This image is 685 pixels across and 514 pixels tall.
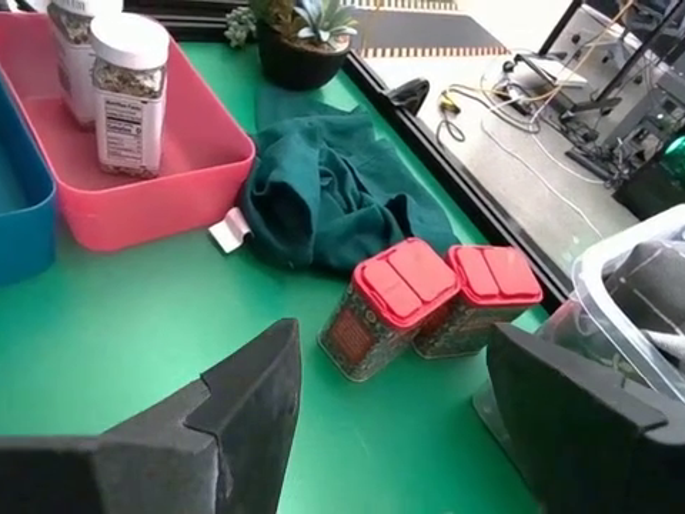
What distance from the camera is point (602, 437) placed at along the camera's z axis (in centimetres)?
6.4

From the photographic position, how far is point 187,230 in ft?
1.146

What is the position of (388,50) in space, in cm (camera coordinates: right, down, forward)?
(26.7, -118.3, 264.9)

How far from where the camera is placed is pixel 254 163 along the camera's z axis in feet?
1.107

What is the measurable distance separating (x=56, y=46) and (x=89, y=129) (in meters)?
0.064

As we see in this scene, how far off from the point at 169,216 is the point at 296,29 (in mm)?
245

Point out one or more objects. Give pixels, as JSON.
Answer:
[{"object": "green cloth", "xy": [320, 193]}]

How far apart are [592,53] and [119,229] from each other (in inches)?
147.30

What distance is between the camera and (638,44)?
9.816 feet

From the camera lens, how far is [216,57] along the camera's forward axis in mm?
509

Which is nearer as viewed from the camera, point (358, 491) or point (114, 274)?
point (358, 491)

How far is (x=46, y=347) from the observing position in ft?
0.887

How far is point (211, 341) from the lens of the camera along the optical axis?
11.99 inches

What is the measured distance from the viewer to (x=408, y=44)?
279.0cm

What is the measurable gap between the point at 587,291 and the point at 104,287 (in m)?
0.287

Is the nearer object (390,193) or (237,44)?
(390,193)

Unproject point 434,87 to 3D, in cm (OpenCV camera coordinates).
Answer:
(51.0, -93.5, 254.7)

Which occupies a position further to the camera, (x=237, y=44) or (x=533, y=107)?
(x=533, y=107)
